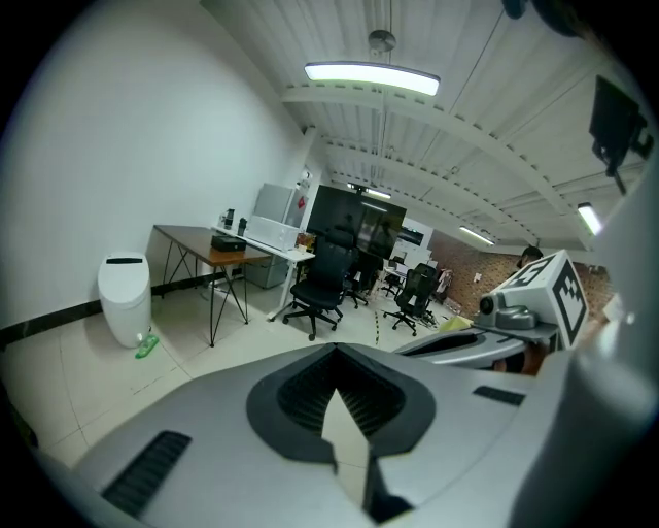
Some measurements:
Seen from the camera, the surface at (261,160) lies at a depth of 5.9 ft.
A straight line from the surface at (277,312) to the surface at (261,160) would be 6.6 ft long.
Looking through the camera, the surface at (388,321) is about 8.4 ft away.
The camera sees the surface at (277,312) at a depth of 5.4 ft.
